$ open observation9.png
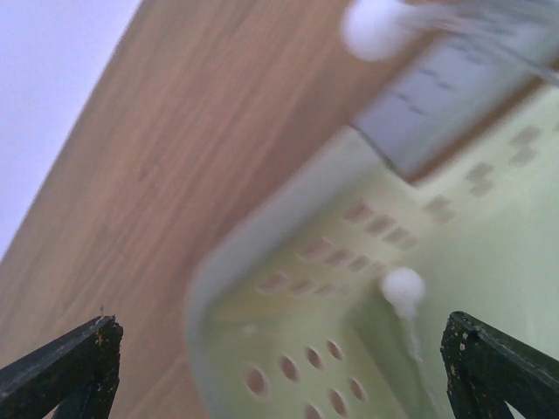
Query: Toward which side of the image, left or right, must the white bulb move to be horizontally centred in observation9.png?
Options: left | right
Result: left
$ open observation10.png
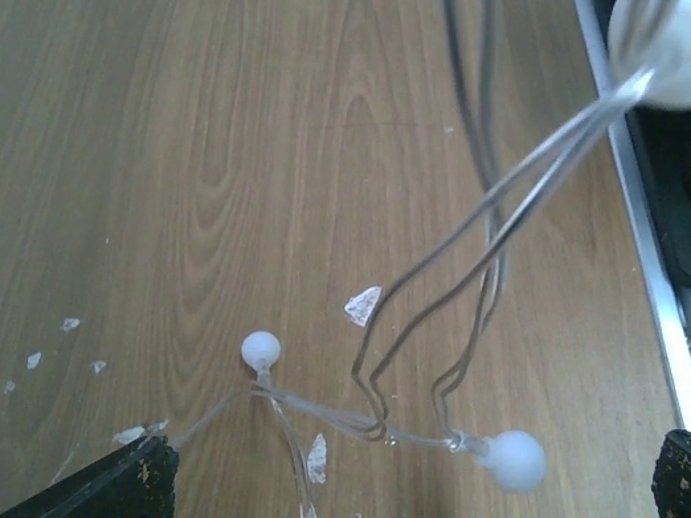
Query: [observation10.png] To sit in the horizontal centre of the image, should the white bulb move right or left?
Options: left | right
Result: left
